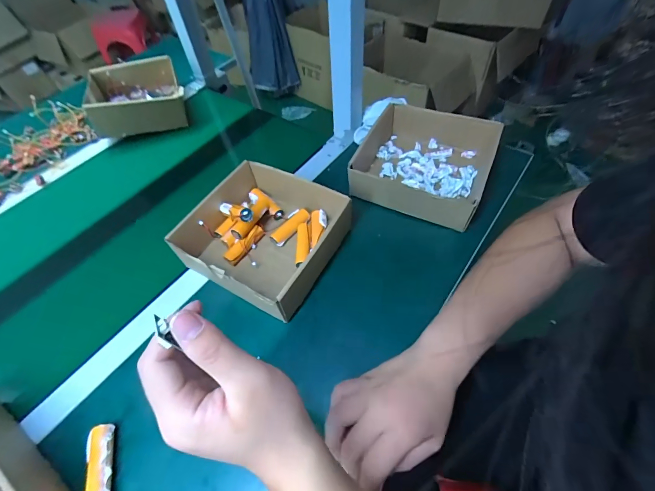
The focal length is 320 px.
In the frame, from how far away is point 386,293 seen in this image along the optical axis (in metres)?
0.467

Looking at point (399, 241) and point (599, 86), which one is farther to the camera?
point (599, 86)

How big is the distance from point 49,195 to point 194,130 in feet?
1.076

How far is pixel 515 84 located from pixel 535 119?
234 mm

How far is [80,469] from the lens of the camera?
0.351 metres

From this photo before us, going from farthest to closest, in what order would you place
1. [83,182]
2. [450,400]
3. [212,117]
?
[212,117]
[83,182]
[450,400]

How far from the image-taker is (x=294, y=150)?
890 mm

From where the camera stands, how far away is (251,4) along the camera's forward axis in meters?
1.709

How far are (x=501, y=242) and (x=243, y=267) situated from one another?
360mm

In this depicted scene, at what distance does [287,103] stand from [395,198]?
202.5cm

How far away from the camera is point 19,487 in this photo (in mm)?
289

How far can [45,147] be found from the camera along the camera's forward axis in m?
0.705

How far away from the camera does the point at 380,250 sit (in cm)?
49.9

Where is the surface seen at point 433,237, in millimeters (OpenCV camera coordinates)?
(165, -13, 500)

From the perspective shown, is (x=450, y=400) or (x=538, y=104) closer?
(x=450, y=400)

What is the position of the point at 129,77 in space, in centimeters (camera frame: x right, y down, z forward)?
(-48.7, -41.5, 79.1)

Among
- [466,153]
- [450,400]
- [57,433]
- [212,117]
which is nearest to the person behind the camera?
[450,400]

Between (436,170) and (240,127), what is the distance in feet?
1.661

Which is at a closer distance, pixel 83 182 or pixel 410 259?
pixel 410 259

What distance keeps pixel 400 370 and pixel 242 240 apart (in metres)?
0.287

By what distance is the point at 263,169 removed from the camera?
523mm

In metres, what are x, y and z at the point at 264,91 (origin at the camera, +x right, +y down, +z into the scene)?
(-0.421, -1.036, 2.164)

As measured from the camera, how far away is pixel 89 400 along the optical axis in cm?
39.0
